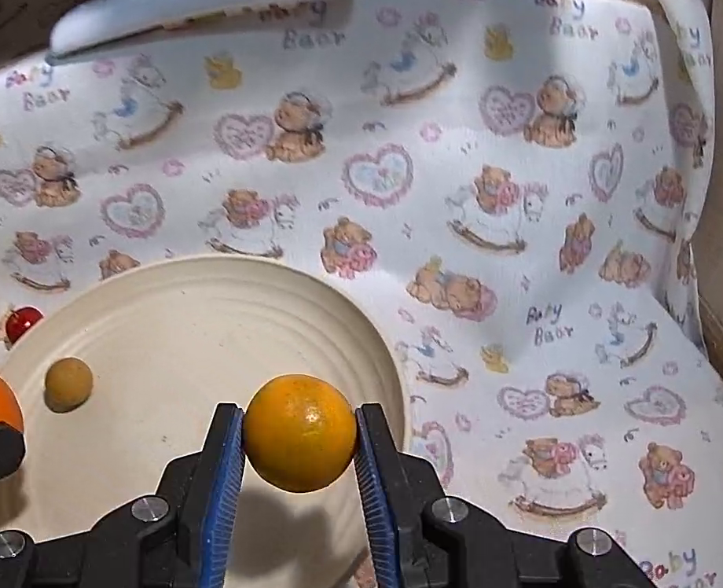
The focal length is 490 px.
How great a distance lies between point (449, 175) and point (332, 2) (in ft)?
0.336

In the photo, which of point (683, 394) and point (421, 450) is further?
point (683, 394)

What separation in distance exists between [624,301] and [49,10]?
428 millimetres

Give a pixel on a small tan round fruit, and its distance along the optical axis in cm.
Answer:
(67, 384), 18.9 cm

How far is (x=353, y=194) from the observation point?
249mm

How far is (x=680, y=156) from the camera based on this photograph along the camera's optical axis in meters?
0.234

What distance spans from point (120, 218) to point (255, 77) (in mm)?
108

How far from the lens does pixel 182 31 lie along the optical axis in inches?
7.03

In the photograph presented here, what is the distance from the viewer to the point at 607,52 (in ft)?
0.674

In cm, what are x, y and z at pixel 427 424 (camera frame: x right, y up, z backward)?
(2.8, -5.4, -19.5)

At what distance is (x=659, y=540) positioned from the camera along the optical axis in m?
0.152

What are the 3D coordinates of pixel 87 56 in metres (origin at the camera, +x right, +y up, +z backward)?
(-0.122, 0.111, -0.176)

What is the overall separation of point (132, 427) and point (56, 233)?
127 mm

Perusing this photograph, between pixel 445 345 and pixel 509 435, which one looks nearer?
pixel 509 435

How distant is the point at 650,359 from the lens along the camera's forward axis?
9.46 inches

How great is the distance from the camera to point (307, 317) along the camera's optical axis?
224mm

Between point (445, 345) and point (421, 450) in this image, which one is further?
point (445, 345)

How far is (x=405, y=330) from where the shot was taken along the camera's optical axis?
0.238 metres
